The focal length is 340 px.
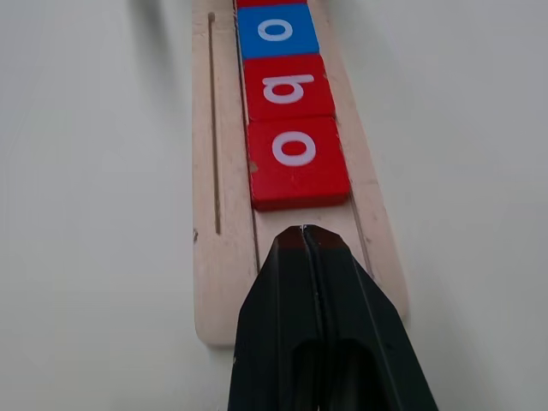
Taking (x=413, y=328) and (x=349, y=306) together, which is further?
(x=413, y=328)

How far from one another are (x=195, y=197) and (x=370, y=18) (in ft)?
0.415

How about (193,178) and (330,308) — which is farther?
(193,178)

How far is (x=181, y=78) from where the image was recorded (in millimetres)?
138

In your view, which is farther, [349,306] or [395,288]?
[395,288]

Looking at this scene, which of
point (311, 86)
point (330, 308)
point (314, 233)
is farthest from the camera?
point (311, 86)

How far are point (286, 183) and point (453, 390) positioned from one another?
7.2 cm

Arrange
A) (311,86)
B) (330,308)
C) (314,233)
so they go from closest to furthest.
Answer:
1. (330,308)
2. (314,233)
3. (311,86)

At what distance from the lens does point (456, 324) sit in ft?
0.311

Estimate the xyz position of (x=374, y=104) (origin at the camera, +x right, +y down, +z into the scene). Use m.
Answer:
(0.042, -0.040, 0.134)

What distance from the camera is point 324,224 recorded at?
0.104 m

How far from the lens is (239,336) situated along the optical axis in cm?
6.6

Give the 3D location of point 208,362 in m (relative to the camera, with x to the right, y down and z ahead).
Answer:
(-0.016, 0.042, 0.090)

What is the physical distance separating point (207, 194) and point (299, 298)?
52 millimetres

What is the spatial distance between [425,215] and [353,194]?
25mm

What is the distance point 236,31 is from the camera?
5.47 inches

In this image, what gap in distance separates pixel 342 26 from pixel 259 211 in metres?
0.105

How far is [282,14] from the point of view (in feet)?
0.469

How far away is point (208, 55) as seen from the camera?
0.134 metres

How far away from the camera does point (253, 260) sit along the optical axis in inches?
3.76

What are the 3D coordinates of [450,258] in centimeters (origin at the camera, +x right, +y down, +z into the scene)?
(5.6, 1.6, 10.3)

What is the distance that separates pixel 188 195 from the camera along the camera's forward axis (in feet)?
0.370

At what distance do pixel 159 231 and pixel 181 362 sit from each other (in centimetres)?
3.9
